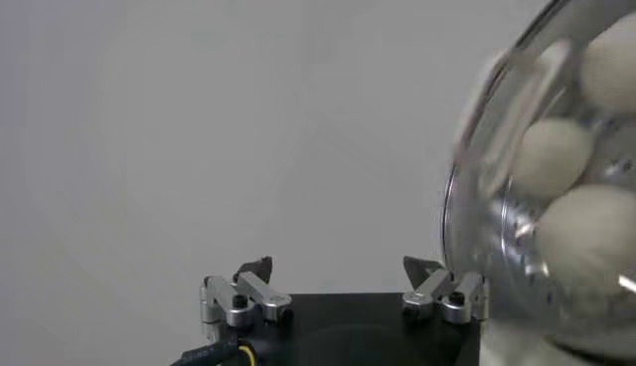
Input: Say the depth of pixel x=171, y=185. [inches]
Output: 23.8 inches.
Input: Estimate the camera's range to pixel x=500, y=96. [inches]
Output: 13.7 inches.
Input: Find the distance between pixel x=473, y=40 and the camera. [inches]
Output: 21.8 inches.
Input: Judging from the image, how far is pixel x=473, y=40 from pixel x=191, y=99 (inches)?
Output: 19.9 inches.
